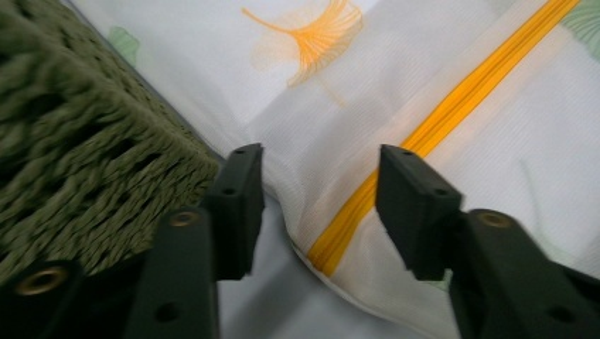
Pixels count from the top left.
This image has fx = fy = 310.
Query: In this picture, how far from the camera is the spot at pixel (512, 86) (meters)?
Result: I'd say 0.139 meters.
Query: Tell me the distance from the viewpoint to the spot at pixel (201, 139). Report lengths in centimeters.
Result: I'd estimate 13.6 centimeters.
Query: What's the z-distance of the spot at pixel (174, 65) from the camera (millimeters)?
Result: The depth is 146 millimeters.
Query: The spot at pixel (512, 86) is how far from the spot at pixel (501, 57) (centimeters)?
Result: I get 1.5 centimeters.
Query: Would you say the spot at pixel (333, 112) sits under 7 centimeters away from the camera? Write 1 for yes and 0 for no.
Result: 0
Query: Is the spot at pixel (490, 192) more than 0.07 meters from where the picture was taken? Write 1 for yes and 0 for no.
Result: 1
